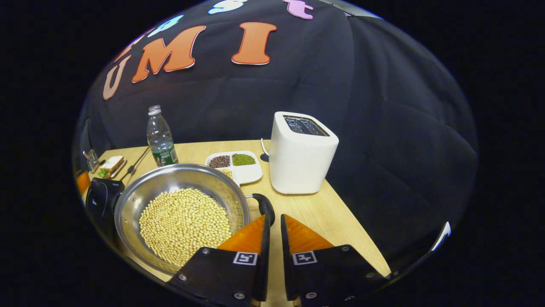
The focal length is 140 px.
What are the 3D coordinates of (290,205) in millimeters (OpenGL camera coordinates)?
(39, -122, -282)

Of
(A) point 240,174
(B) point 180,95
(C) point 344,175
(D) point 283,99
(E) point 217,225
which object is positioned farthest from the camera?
(C) point 344,175

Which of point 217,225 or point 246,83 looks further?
point 246,83

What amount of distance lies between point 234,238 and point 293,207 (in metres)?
0.209

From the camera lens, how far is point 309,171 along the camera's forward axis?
0.266m

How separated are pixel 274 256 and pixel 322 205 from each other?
17.0cm

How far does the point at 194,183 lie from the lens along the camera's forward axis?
24.3 centimetres

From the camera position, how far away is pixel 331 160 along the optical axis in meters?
0.261

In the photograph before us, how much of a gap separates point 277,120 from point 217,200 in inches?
9.11

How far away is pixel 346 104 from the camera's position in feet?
2.054

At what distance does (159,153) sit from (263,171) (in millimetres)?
278

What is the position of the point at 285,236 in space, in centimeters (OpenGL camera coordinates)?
(1.0, -7.7, -9.8)

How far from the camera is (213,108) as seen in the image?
510 millimetres

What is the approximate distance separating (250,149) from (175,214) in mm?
351

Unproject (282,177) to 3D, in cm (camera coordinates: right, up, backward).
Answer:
(1.9, -5.0, -27.9)

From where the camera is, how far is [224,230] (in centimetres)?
18.3

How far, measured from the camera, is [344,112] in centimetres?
65.0

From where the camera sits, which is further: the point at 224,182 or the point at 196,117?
the point at 196,117

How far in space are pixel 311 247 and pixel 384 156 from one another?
0.659 metres

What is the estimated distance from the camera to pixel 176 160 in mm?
272

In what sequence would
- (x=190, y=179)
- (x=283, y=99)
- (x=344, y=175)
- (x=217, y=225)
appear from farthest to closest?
(x=344, y=175), (x=283, y=99), (x=190, y=179), (x=217, y=225)

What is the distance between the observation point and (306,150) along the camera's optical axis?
0.783 ft
